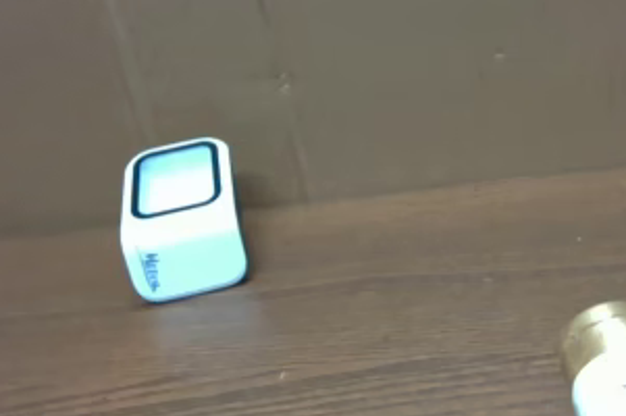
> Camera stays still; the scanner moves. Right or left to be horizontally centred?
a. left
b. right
b
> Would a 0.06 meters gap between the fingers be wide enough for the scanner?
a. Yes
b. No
b
